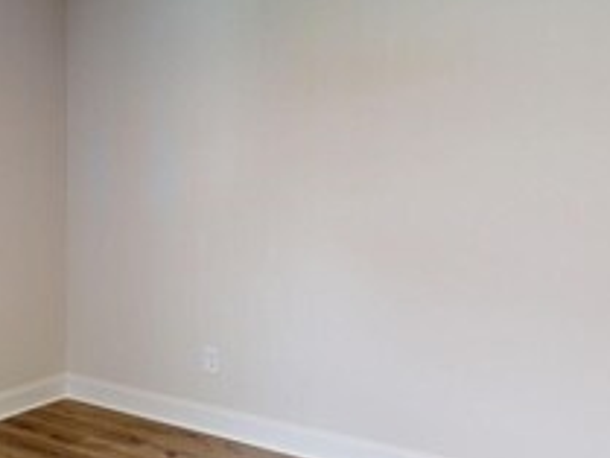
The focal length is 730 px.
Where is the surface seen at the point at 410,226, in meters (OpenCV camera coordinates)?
(0.40, -0.02, 3.35)

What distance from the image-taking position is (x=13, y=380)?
3811mm

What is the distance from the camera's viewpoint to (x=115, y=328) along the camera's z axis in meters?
4.04

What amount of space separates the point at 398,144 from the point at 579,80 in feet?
2.29

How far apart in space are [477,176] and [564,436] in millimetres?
1029

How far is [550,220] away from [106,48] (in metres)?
2.38

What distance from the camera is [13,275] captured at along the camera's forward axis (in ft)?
12.4

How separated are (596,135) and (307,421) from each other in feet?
5.62

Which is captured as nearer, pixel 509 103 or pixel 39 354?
pixel 509 103

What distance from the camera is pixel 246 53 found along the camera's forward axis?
3.61 meters

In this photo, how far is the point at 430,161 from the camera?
329 centimetres

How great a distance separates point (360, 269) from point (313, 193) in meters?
0.40

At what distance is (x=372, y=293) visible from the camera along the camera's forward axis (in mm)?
3428

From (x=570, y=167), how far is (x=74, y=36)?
2.64 m

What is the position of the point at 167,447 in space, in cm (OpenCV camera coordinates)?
(-68, 105, 352)

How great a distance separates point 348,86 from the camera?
3429 mm

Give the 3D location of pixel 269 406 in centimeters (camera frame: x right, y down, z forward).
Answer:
(-21, 85, 366)

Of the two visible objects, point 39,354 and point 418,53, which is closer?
point 418,53

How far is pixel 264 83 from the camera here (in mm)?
3587

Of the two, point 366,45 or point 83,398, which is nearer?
point 366,45

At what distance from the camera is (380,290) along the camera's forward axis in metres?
3.41
